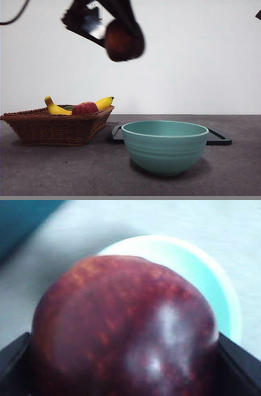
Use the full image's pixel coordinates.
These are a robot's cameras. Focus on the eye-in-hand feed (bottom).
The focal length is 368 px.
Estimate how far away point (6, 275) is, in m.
0.30
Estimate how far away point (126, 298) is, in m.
0.10
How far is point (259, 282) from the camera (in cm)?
34.6
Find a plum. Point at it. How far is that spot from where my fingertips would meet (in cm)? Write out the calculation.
Where the fingertips would meet: pixel (125, 341), depth ≈ 12.3 cm
Plum: pixel (124, 354), depth ≈ 9.0 cm
Ahead = object depth - fingertip depth = 9.0 - 12.3 = -3.3 cm
Right of the fingertips ≈ 0.0 cm
Down from the fingertips ≈ -0.5 cm
Straight-line distance = √(ahead² + right² + down²) = √((-3.3)² + 0.0² + (-0.5)²) = 3.3 cm
